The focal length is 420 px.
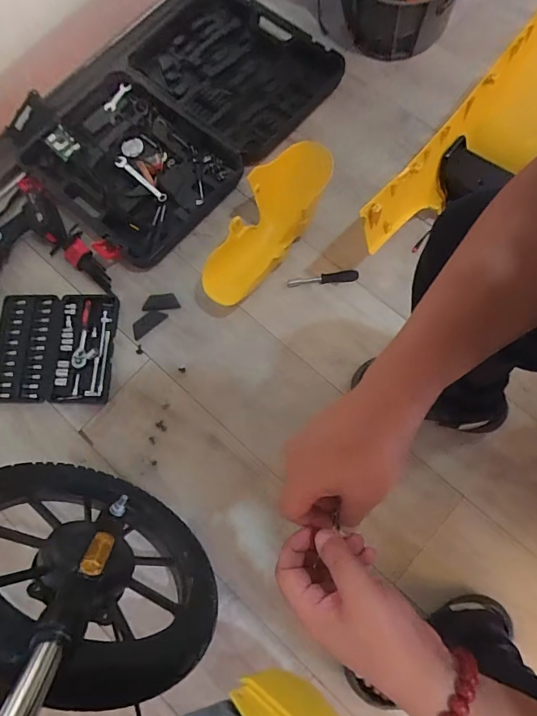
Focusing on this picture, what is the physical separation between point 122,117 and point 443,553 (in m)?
1.10

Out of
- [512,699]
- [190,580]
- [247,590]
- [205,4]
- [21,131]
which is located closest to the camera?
[512,699]

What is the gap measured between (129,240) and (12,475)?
0.51 meters

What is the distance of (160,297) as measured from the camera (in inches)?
34.37

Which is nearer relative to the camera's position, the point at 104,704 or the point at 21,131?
the point at 104,704

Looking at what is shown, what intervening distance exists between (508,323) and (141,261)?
736 mm

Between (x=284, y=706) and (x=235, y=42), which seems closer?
(x=284, y=706)

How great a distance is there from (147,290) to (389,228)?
0.48 metres

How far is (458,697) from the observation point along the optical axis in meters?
0.24

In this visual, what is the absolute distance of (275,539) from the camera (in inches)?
29.67

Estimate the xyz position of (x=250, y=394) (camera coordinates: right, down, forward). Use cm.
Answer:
(-3.6, 7.2, 81.8)

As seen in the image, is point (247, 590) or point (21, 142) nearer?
point (247, 590)

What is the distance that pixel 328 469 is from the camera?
28.3 cm

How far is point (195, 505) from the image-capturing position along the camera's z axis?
2.498 ft

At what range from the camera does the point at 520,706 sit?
255 mm

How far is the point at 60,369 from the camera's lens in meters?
0.82

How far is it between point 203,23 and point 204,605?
3.988ft

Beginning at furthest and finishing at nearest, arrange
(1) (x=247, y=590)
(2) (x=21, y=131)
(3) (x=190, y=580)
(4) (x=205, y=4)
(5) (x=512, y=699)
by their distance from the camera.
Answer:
(4) (x=205, y=4), (2) (x=21, y=131), (1) (x=247, y=590), (3) (x=190, y=580), (5) (x=512, y=699)

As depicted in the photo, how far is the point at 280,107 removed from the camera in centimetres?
96.5

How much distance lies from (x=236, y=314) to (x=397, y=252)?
35.3 cm

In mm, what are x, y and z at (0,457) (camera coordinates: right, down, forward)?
(-508, 190, 790)

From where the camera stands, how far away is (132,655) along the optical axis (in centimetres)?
44.4

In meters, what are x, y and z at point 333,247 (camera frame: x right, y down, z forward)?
(0.132, -0.221, 0.877)
